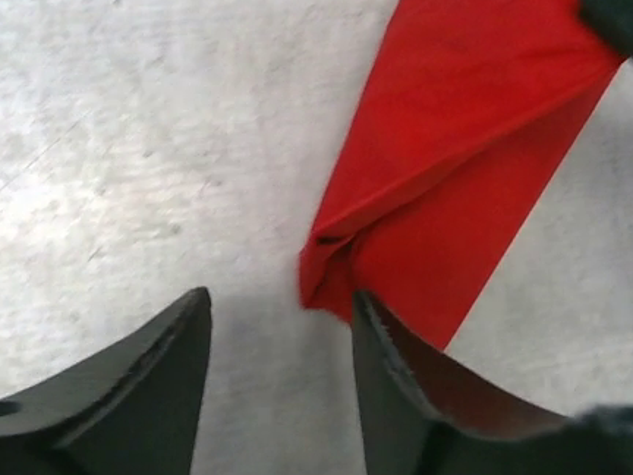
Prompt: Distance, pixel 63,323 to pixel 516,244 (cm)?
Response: Straight line: 15.2 cm.

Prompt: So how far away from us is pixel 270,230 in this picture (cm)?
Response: About 18.5 cm from the camera.

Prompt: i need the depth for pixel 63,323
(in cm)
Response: Around 17.0 cm.

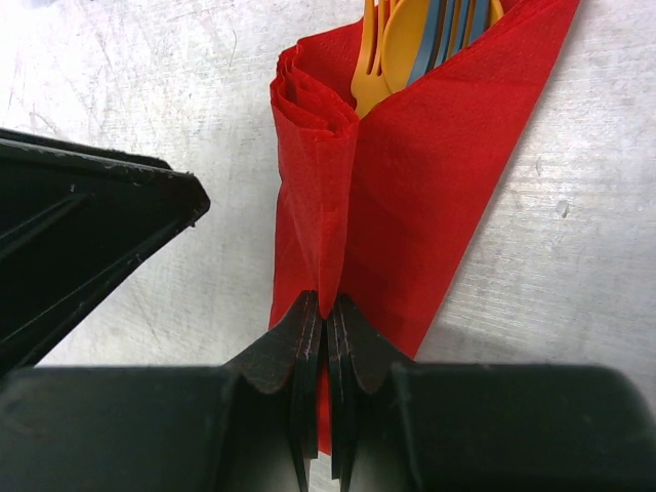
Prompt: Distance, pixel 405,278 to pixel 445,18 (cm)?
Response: Straight line: 8.9 cm.

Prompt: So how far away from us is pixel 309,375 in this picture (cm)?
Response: About 8.1 cm from the camera.

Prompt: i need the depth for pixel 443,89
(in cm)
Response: Around 13.1 cm.

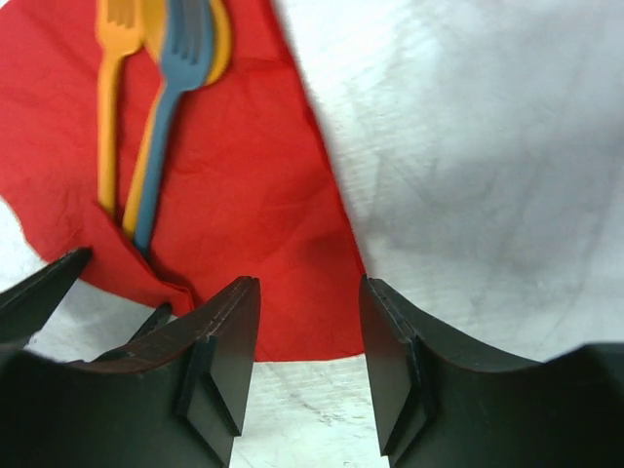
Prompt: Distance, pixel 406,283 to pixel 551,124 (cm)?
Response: Straight line: 8.3 cm.

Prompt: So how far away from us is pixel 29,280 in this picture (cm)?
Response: About 19.8 cm from the camera.

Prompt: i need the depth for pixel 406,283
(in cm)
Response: Around 17.2 cm.

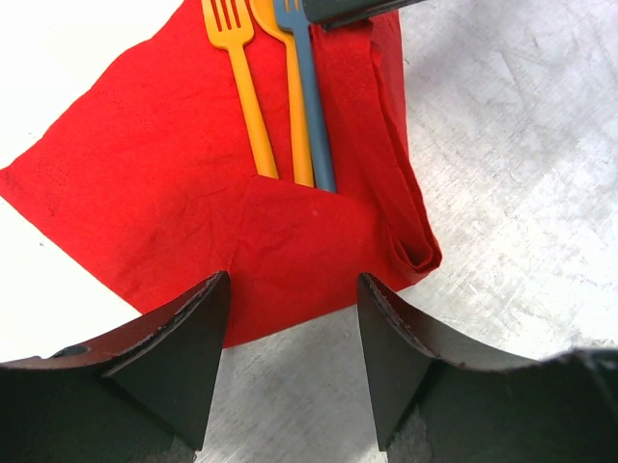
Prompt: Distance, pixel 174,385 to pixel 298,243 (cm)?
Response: Straight line: 8.8 cm.

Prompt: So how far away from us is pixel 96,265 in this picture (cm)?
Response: About 16.2 cm from the camera.

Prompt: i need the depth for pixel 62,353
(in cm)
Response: Around 7.3 cm.

